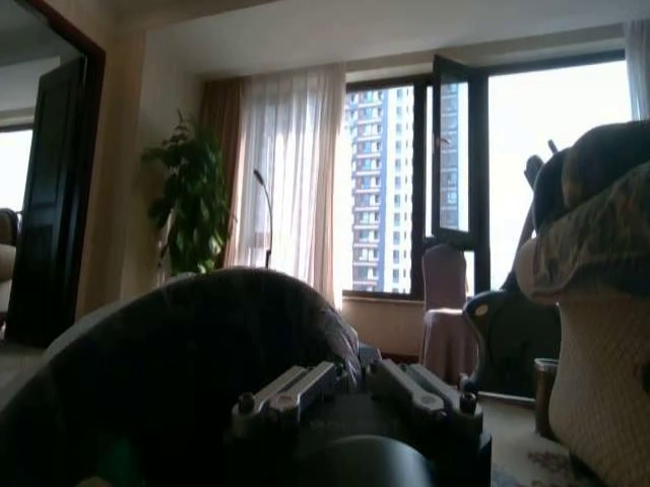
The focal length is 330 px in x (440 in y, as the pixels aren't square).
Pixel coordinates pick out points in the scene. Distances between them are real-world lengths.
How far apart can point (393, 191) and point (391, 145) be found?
1.262ft

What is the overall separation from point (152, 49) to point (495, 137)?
3434 millimetres

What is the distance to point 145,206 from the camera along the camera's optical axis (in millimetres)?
3087

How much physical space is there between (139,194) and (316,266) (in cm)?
173.0

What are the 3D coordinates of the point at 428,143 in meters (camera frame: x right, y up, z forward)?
(1.051, 0.840, 3.435)

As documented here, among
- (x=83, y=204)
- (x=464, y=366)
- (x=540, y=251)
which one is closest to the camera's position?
(x=540, y=251)

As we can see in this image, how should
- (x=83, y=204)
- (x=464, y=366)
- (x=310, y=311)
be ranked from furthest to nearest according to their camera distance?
(x=83, y=204)
(x=464, y=366)
(x=310, y=311)

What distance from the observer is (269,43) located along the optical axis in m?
3.225

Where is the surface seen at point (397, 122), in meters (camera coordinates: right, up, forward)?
(0.757, 1.040, 3.552)

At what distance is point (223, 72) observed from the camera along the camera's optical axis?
147.31 inches

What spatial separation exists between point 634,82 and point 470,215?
159.5 cm

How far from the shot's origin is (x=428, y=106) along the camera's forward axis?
3.478 m

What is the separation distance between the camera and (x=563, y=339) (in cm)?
123.6

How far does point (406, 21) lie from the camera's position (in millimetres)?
2887

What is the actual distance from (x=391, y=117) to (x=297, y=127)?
1.040m

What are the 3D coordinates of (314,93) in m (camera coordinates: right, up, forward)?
(-0.147, 1.307, 3.653)

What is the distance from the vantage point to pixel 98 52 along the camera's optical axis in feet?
9.984

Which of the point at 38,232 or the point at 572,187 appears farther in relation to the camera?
the point at 38,232

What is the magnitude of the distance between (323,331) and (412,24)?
320.1 cm

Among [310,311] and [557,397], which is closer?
[310,311]

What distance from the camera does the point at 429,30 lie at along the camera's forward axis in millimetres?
2991

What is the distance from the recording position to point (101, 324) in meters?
0.196
